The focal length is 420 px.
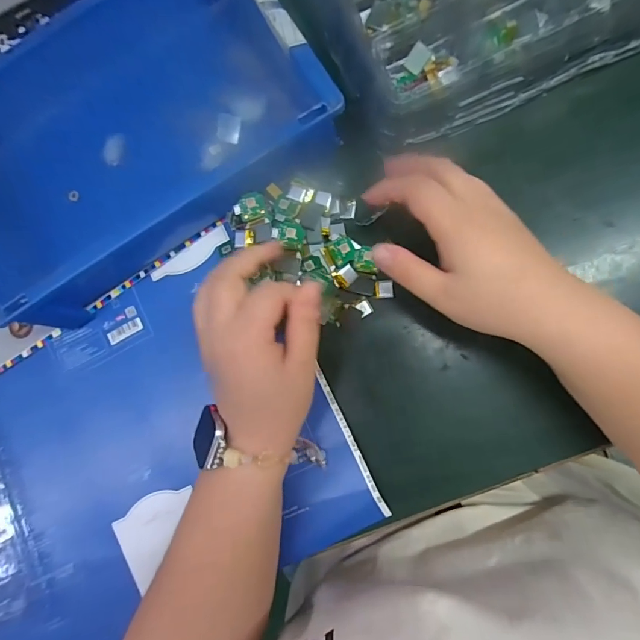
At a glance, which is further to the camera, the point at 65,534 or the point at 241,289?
the point at 65,534

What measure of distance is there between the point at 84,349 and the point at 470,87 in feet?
1.250

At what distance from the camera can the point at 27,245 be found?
348 millimetres

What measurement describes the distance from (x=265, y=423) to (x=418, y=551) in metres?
0.166

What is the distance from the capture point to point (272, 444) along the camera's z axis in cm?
27.6

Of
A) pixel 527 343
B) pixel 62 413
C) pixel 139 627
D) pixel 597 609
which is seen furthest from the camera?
pixel 62 413

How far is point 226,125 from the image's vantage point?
36.4 cm

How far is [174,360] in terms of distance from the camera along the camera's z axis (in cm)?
37.1

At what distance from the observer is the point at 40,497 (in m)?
0.369

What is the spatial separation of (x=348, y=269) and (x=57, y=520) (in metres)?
0.332

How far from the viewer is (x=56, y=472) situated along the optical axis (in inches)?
14.44

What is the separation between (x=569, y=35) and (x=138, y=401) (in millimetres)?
436

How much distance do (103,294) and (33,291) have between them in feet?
0.229

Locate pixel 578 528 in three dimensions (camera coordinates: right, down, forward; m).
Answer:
(0.178, 0.143, 0.280)

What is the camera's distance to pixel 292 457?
0.950 feet

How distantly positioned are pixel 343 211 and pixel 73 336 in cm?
26.1

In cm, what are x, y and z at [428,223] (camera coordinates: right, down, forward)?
(6.9, -6.0, 26.5)

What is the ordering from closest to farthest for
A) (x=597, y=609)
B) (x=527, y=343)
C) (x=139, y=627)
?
(x=597, y=609), (x=527, y=343), (x=139, y=627)

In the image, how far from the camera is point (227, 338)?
261 millimetres

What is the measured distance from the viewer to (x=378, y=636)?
0.706 feet

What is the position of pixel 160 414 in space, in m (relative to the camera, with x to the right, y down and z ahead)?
(-0.135, 0.082, 0.362)

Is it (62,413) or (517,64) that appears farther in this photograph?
(62,413)
